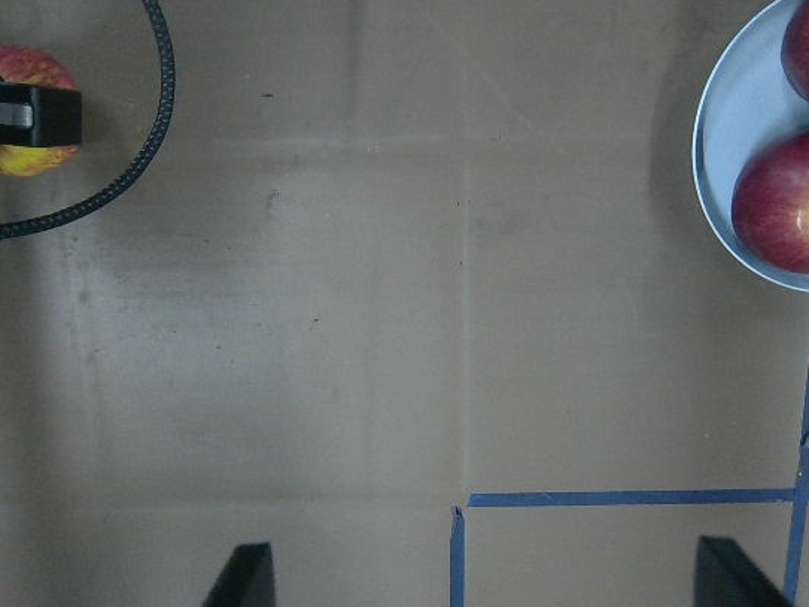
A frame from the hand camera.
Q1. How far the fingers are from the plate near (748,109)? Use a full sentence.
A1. The plate near (748,109) sits 0.356 meters from the gripper's fingertips.

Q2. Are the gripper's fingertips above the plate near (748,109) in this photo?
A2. No.

